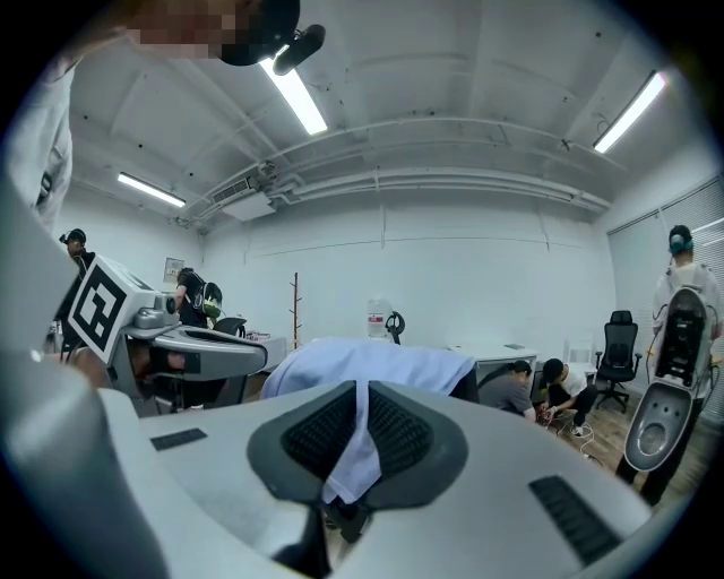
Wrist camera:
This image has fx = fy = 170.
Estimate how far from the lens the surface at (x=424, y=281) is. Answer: Looks like 204.4 centimetres.
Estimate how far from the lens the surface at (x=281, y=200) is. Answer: Looks like 246.4 centimetres.
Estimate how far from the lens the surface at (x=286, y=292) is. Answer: Looks like 246.5 centimetres.
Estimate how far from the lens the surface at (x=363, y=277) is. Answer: Looks like 222.1 centimetres.
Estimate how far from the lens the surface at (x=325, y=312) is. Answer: Looks like 229.8 centimetres.
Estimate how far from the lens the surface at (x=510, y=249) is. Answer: Looks like 178.2 centimetres.
